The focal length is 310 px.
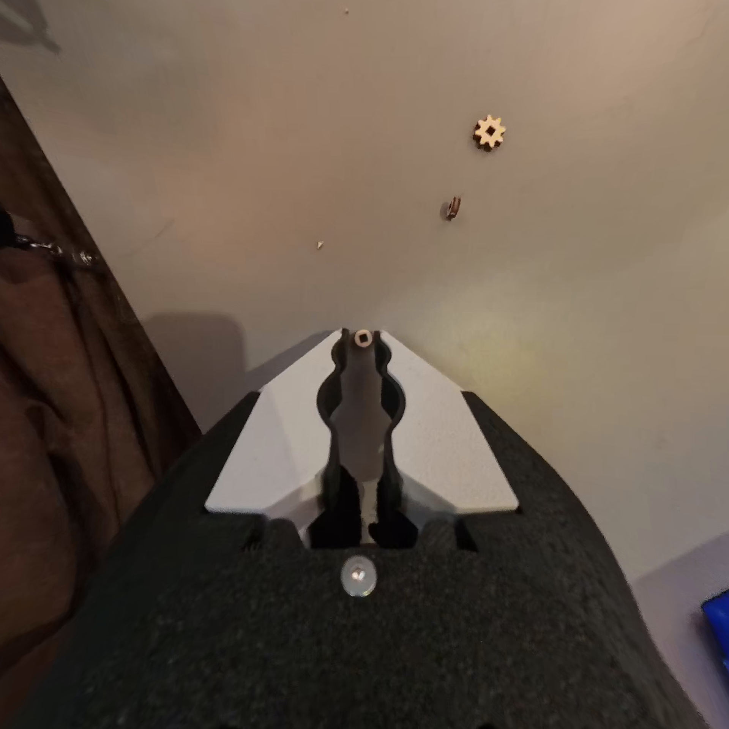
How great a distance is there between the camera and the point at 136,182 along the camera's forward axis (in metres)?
0.149

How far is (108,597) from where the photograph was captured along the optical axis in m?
0.050

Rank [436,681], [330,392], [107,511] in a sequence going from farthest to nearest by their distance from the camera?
[107,511] > [330,392] > [436,681]

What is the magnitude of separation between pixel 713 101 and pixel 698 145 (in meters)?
0.023

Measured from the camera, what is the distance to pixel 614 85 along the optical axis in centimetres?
15.4

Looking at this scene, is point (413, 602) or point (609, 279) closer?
point (413, 602)

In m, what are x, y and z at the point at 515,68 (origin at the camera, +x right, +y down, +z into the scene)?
(0.075, -0.147, 0.152)

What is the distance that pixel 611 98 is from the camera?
0.506 feet

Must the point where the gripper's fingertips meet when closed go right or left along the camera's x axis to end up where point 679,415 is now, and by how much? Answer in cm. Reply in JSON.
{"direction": "right", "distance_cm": 16.8}

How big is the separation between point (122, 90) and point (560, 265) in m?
0.231

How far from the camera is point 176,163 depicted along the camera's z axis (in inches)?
5.87

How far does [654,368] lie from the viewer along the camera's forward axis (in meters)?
0.161

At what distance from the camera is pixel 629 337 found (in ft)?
0.524

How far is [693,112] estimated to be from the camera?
15.6 centimetres

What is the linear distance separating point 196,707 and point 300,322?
0.133m

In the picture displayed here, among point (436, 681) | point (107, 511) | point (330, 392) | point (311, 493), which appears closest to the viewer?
point (436, 681)

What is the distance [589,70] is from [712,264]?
11.7 centimetres

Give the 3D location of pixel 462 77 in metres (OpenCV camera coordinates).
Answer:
(0.049, -0.142, 0.152)

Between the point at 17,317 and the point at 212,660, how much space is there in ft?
0.702

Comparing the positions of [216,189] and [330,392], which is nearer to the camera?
[330,392]

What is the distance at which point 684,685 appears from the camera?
16.7cm

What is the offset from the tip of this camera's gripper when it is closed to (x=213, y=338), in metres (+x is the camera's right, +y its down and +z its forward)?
(-0.075, 0.002, 0.001)

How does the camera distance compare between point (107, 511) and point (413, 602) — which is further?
point (107, 511)

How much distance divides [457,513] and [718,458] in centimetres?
19.9

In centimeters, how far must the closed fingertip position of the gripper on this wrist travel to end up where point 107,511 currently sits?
17.2

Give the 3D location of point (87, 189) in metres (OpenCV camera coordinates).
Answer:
(-0.134, -0.085, 0.148)

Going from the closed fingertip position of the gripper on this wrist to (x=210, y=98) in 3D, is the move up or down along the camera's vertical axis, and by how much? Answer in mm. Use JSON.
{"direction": "up", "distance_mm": 114}
